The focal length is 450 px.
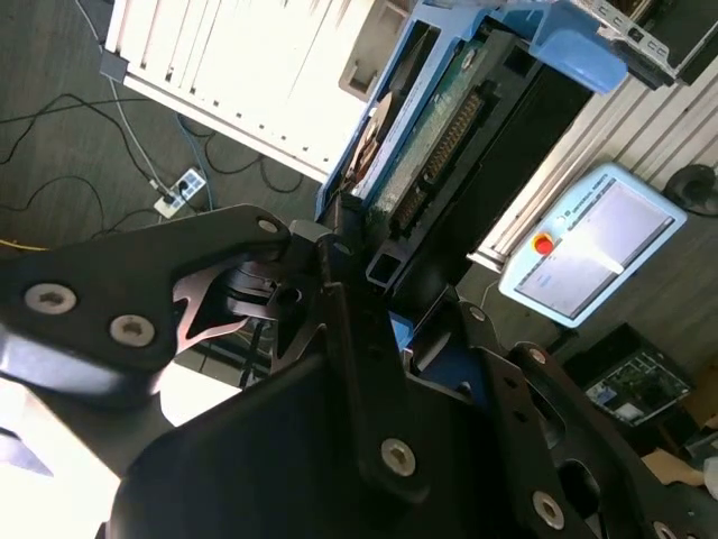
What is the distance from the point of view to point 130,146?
160.6 centimetres

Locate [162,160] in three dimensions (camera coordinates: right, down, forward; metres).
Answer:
(-0.720, -0.391, 1.629)

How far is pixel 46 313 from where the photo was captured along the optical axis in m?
0.07

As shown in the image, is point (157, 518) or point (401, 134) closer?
point (157, 518)

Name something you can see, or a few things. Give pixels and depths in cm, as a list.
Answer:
- disk (432, 134): 12.3 cm

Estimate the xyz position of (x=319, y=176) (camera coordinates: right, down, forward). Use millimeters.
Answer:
(-67, -157, 784)

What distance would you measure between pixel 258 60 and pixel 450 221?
2.194 ft

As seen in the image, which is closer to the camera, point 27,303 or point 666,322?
point 27,303

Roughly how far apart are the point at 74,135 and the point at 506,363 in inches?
73.87

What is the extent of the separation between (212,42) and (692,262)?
203.4 centimetres

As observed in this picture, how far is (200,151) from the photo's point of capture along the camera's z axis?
5.302 feet

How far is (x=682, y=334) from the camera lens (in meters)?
2.06

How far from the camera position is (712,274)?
6.160 feet

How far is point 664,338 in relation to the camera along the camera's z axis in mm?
2074

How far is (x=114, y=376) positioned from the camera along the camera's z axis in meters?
0.07

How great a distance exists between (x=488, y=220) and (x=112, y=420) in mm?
96

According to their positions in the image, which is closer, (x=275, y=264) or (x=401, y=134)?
(x=275, y=264)

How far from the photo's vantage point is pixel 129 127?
1568 millimetres
